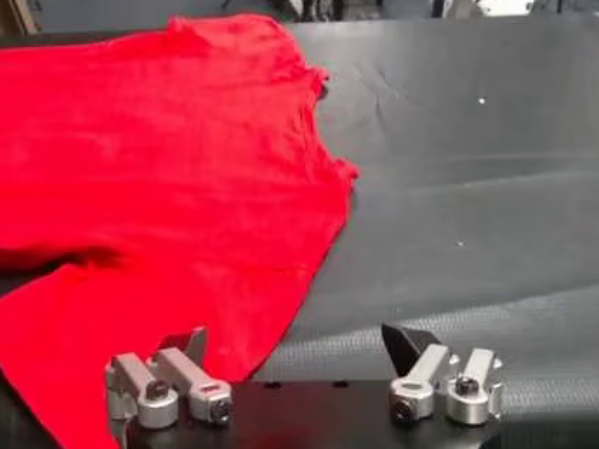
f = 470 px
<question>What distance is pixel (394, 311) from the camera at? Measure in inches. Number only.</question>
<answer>11.3</answer>
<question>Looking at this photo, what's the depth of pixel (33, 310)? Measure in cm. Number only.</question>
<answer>27.4</answer>
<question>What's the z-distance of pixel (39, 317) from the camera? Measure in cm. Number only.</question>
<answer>27.1</answer>
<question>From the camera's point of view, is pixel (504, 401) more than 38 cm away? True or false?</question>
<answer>false</answer>
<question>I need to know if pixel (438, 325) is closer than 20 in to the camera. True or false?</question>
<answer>true</answer>
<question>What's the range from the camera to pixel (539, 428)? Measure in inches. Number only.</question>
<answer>9.4</answer>
